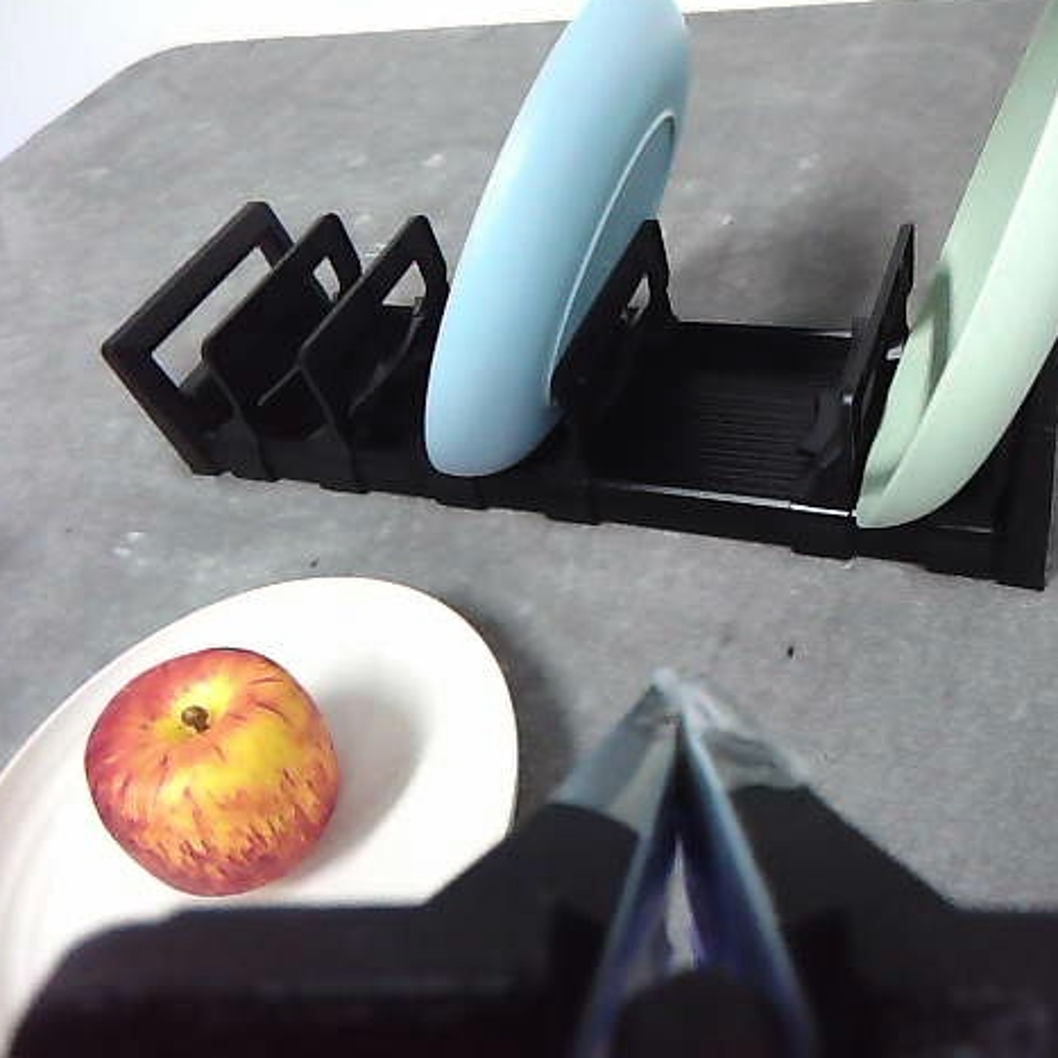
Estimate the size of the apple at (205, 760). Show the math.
Real span ≈ 7.8 cm
Opposite edges: (128, 683), (302, 857)
Span in the image = √((302 − 128)² + (857 − 683)²) = 246 px
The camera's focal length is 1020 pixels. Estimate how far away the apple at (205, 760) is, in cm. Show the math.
Distance from the camera = focal length × real span ÷ span in the image = 1020 × 7.8 ÷ 246 = 32.3 cm
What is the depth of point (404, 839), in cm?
34.1
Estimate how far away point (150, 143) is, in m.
0.802
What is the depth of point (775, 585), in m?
0.388
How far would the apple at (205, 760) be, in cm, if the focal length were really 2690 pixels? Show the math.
Distance from the camera = focal length × real span ÷ span in the image = 2690 × 7.8 ÷ 246 = 85.3 cm
